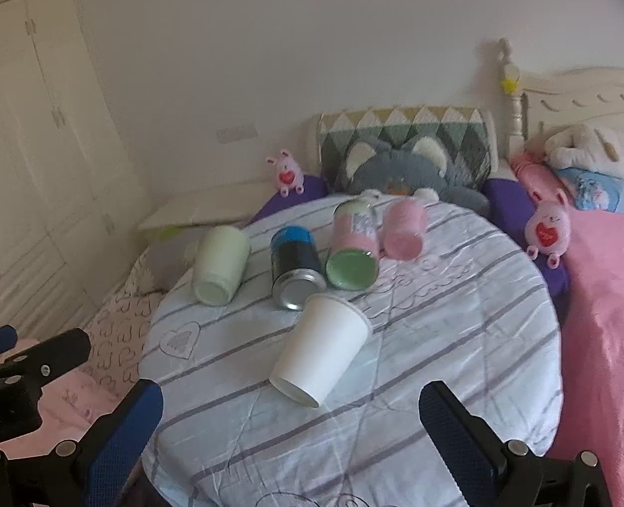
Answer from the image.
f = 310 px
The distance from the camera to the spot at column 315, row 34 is 108.6 cm.
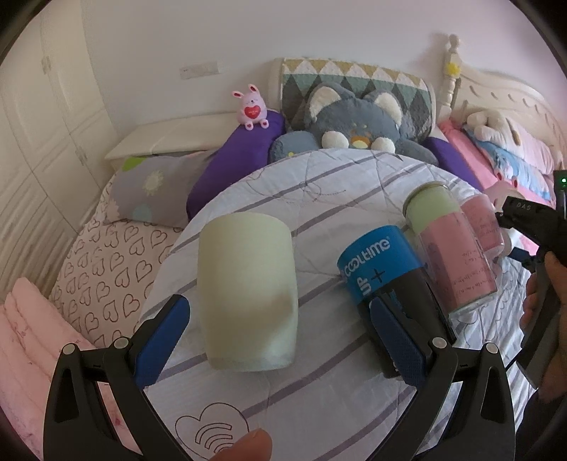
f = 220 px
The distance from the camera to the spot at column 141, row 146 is 101.7 cm.
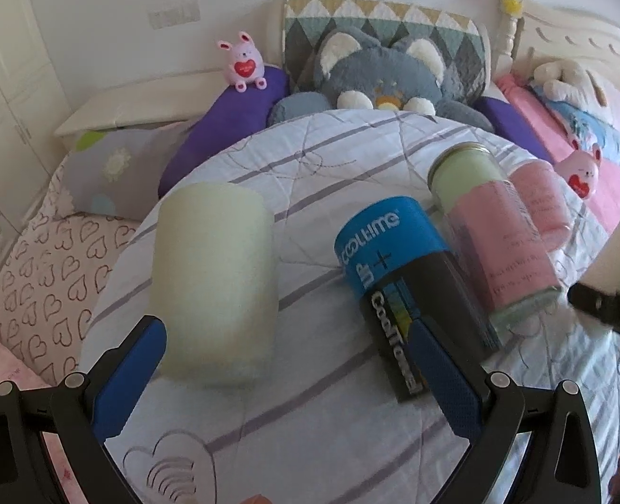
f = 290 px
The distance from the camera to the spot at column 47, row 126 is 105.6 cm.
